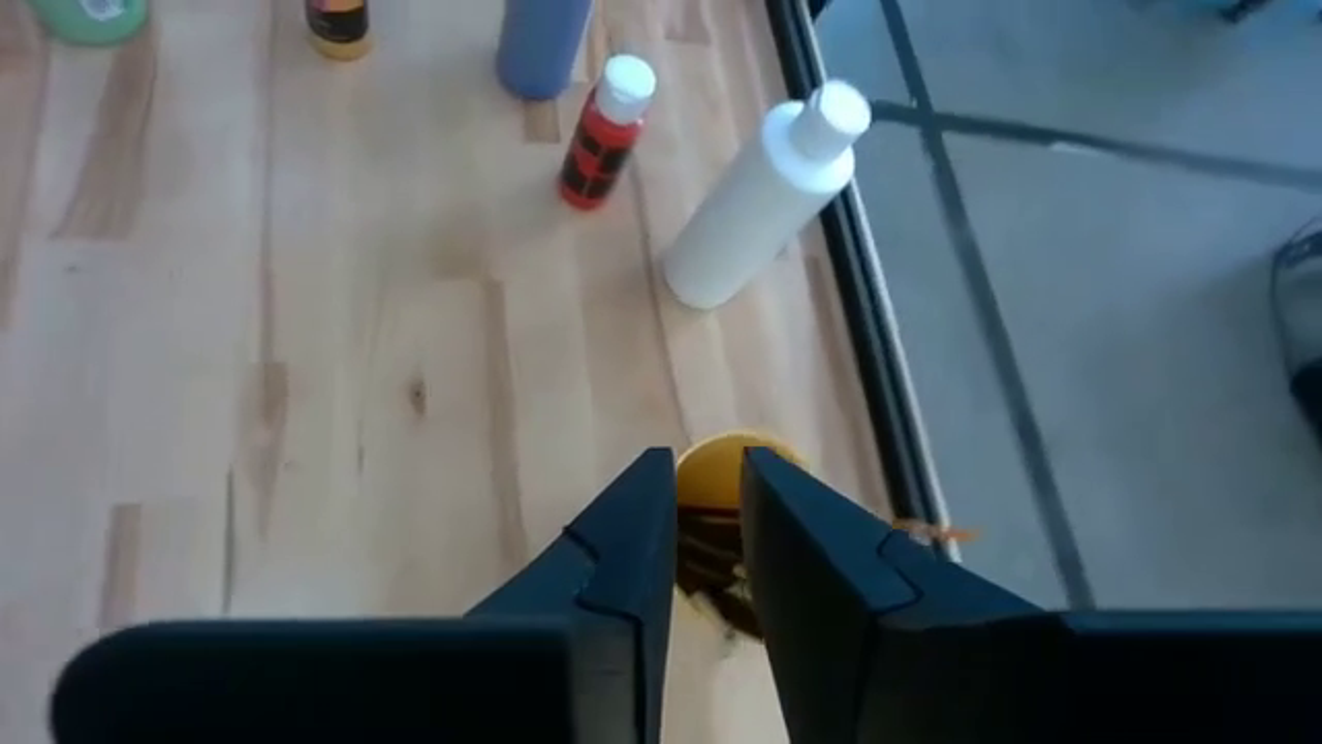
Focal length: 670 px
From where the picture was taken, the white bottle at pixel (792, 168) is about 0.301m away.
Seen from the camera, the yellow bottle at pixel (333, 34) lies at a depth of 0.378m.
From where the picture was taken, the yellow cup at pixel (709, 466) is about 0.297m away.
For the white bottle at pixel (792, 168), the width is 0.045m.
